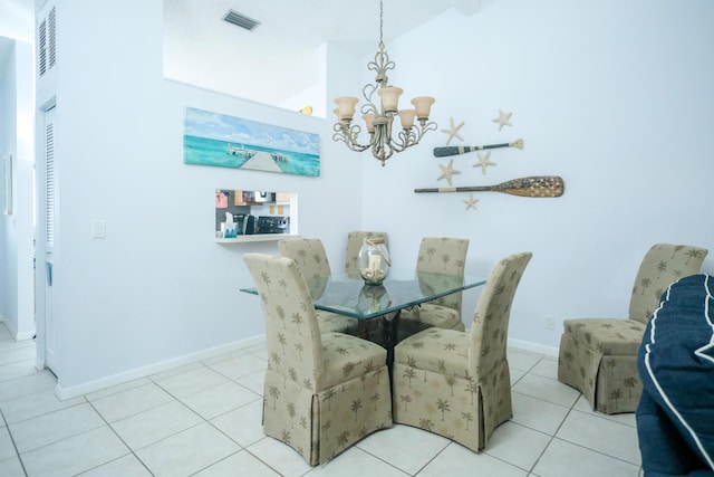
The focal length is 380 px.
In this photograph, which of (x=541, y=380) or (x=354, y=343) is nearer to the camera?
(x=354, y=343)

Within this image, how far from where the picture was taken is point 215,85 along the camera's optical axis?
5445 millimetres

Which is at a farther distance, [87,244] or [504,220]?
[504,220]

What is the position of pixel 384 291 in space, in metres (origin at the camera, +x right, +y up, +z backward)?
(0.17, -0.32, -2.28)

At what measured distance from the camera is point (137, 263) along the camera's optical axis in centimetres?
272

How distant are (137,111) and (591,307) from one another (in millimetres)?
3675

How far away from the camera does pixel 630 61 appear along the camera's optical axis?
2.65 meters

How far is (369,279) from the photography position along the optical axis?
244 cm

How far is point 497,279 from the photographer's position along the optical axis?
5.72 ft

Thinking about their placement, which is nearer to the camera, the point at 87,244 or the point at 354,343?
the point at 354,343

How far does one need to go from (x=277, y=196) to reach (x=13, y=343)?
3215 millimetres

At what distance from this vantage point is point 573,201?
293cm

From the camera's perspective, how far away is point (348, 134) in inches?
100.0

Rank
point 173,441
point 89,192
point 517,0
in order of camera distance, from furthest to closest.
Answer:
1. point 517,0
2. point 89,192
3. point 173,441

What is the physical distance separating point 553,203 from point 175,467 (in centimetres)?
306

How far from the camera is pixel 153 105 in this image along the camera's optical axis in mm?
2770

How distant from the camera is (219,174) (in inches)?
125

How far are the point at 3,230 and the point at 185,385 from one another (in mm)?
3292

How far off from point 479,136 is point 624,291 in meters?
1.70

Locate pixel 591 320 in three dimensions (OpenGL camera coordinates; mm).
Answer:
(1584, -549, -2529)

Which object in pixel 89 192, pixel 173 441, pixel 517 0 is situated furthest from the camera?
pixel 517 0

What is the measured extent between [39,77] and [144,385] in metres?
2.34

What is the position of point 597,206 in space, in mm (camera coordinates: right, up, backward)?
(1805, 243, -2816)
